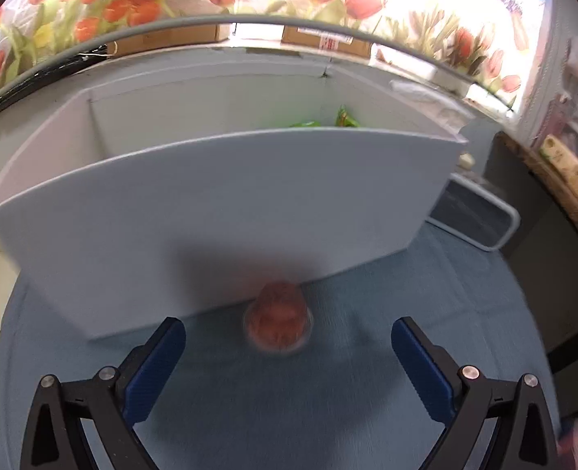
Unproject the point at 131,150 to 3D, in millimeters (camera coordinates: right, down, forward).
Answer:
(-181, -100, 236)

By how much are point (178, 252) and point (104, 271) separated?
40mm

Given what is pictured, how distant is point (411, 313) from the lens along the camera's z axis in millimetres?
178

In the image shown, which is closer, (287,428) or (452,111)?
(287,428)

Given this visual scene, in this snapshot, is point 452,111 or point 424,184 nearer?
point 424,184

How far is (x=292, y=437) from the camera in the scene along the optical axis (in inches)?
4.32

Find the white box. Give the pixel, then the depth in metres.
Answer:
[221, 208], 0.102 metres

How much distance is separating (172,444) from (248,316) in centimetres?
10.1

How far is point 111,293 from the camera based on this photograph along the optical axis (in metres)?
0.11

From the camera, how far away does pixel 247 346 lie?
5.81 inches

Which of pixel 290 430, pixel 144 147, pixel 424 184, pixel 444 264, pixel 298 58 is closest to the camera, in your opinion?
pixel 290 430

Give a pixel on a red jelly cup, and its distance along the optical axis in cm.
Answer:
(278, 323), 14.2 cm

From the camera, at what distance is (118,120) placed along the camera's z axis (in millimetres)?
205

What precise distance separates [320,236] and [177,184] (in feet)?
0.29

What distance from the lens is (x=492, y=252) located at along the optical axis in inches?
9.72

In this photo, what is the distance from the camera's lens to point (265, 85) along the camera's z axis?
0.25 metres

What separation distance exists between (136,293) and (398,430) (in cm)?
18.0

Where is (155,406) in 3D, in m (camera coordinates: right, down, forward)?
(-0.080, 0.101, 0.108)

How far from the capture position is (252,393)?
0.13 metres
